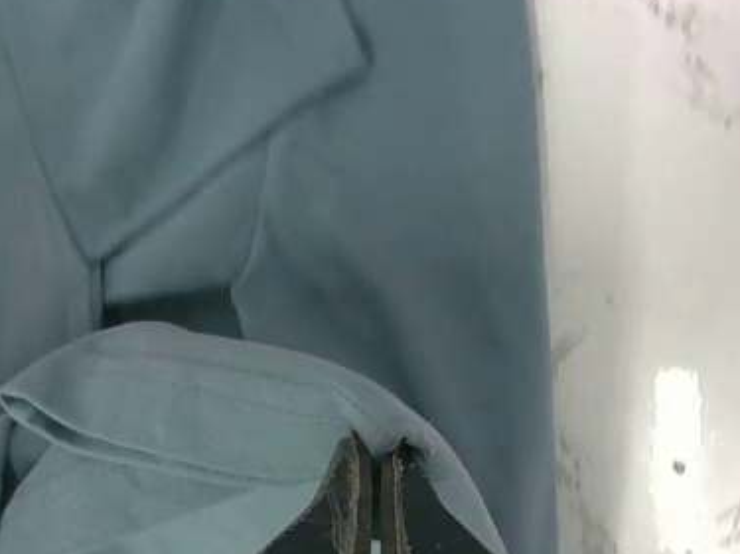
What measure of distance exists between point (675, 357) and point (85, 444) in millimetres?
188

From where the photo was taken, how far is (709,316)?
25.3 cm

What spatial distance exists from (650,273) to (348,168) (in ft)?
0.36

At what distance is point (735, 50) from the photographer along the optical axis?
250 mm

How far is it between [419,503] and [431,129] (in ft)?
0.60

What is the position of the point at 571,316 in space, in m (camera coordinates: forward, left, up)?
(0.264, -0.069, -0.014)

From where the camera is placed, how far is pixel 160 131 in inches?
11.31

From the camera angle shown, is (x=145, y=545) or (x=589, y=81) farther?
(x=589, y=81)

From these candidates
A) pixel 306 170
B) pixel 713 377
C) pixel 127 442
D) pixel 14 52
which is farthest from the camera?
pixel 14 52

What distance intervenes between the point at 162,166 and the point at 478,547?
0.753ft

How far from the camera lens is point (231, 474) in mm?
193

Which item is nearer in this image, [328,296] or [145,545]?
[145,545]

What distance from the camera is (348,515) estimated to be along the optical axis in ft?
0.33

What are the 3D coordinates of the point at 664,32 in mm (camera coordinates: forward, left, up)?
(255, -96, 79)

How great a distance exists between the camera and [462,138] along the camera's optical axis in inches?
10.47

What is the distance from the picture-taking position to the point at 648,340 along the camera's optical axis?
25.8 cm

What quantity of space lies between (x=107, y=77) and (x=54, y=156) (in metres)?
0.04

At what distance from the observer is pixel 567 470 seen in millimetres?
265

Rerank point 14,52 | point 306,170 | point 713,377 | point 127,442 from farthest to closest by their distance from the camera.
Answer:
point 14,52 → point 306,170 → point 713,377 → point 127,442

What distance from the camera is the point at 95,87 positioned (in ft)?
0.96

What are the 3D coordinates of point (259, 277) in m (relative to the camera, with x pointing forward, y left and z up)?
(0.281, 0.040, 0.000)

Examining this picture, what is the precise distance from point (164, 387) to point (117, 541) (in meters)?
0.05
